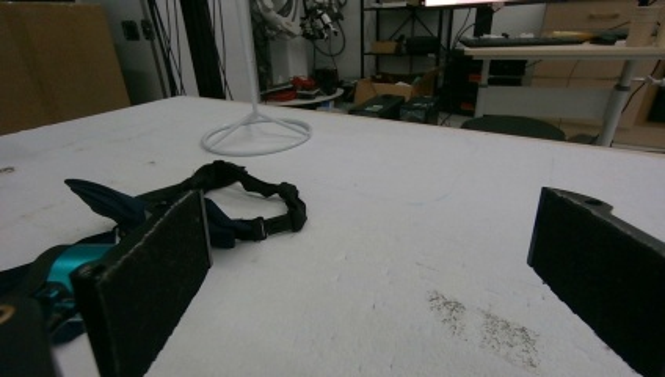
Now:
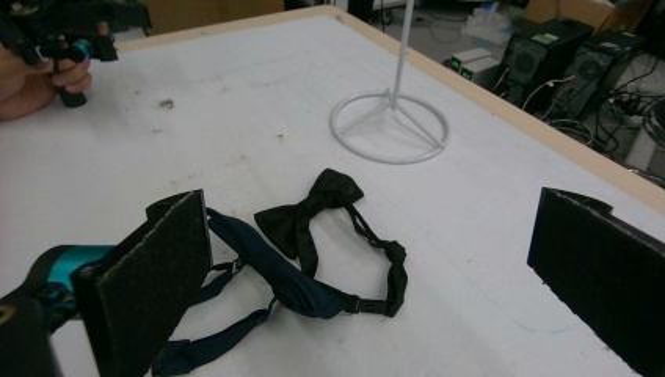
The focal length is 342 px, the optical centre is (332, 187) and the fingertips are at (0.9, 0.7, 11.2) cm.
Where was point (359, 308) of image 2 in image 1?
[266, 231]
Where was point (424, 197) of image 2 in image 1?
[303, 163]
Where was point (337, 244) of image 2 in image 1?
[231, 206]
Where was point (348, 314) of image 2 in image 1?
[257, 242]
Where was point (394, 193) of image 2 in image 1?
[276, 168]
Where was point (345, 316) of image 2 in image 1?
[254, 244]
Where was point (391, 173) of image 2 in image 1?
[268, 158]
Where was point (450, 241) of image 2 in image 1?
[335, 179]
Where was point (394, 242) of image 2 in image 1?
[284, 183]
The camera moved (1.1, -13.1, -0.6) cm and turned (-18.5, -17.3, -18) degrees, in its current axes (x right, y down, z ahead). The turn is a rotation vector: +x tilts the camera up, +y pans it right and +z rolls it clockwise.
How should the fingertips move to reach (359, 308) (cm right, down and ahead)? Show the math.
Match in image 1: (266, 231)
Lens distortion: small
Without the rotation = (266, 231) rotated by (18.5, 17.3, 18) degrees = (376, 114)
Parallax in y = 114 - 308 = -194 px
Pixels from centre = 114 - 187 = -73 px
Depth = (focal length · move down - pixels from centre · move ahead) / parallax = (342 · (-13.1) - (-73) · (-0.6)) / (-194) = (-4480.2 - 43.8) / (-194) = -4524 / (-194) = 23.3 cm
Right of the camera = (x - centre x) · depth / focal length = (359 - 332) · 23.3 / 342 = 1.8 cm
Down from the camera = (y - centre y) · depth / focal length = (308 - 187) · 23.3 / 342 = 8.2 cm
Offset = (right, down, depth) - fingertips = (1.8, 8.2, 23.3) - (0.9, 0.7, 11.2) = (0.9, 7.5, 12.1) cm
Between the fingers? no
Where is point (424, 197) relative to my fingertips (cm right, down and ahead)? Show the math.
Match in image 1: (303, 163)
Lens distortion: small
Without the rotation = (303, 163) rotated by (18.5, 17.3, 18) degrees = (437, 53)
Parallax in y = 53 - 197 = -144 px
Pixels from centre = 53 - 187 = -134 px
Depth = (focal length · move down - pixels from centre · move ahead) / parallax = (342 · (-13.1) - (-134) · (-0.6)) / (-144) = (-4480.2 - 80.4) / (-144) = -4560.6 / (-144) = 31.7 cm
Right of the camera = (x - centre x) · depth / focal length = (424 - 332) · 31.7 / 342 = 8.5 cm
Down from the camera = (y - centre y) · depth / focal length = (197 - 187) · 31.7 / 342 = 0.9 cm
Offset = (right, down, depth) - fingertips = (8.5, 0.9, 31.7) - (0.9, 0.7, 11.2) = (7.6, 0.2, 20.5) cm
Between the fingers? no
